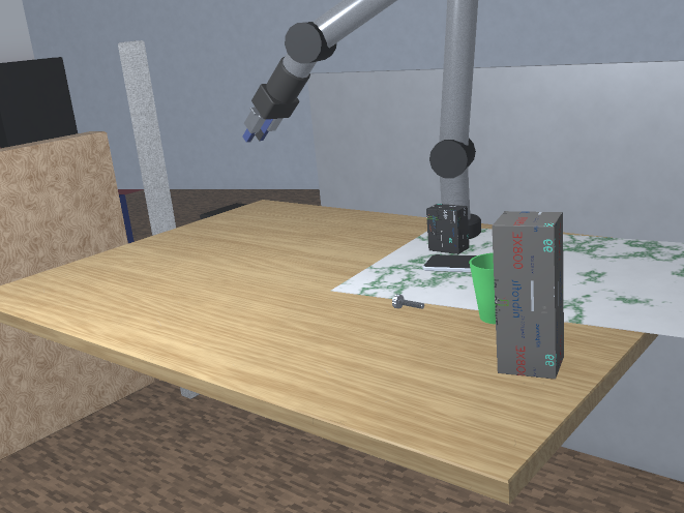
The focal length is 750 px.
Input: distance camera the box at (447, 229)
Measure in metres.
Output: approximately 1.48 m
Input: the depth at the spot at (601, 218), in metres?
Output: approximately 1.76 m
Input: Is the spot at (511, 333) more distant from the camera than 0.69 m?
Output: yes
